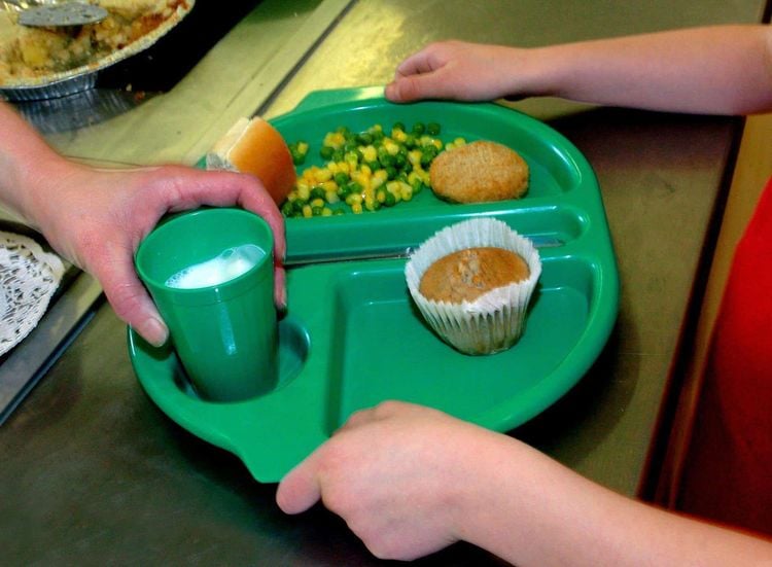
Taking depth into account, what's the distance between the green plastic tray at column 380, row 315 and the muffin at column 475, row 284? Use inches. Around 3.2 inches.
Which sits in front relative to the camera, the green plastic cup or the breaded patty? The green plastic cup.
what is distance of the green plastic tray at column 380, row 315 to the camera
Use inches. Around 30.3 inches.
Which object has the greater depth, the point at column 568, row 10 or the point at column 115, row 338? The point at column 568, row 10.
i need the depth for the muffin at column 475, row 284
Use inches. Around 28.1 inches.
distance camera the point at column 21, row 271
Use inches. Around 31.9 inches.
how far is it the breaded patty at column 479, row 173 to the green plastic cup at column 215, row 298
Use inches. Around 9.8 inches.
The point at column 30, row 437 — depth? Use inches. Around 28.1 inches.
